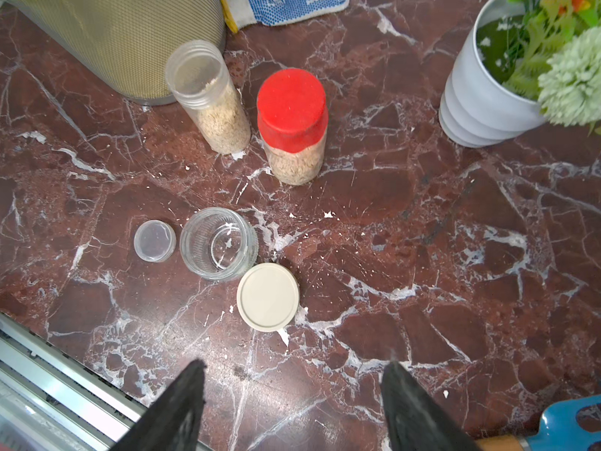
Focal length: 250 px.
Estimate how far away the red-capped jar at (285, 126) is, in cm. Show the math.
Physical span ≈ 6.6 cm
Opposite edges: (258, 127), (327, 126)
Apparent span = √((327 − 258)² + (127 − 126)²) = 69 px
Distance = focal length × physical span / apparent span = 250 × 6.6 / 69 = 23.9 cm
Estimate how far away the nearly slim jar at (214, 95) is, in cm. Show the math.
Physical span ≈ 5.8 cm
Opposite edges: (185, 109), (234, 87)
Apparent span = √((234 − 185)² + (109 − 87)²) = 54 px
Distance = focal length × physical span / apparent span = 250 × 5.8 / 54 = 26.9 cm
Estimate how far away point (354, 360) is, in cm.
31.5
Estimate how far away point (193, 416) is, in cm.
8.3
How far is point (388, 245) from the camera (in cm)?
33.5
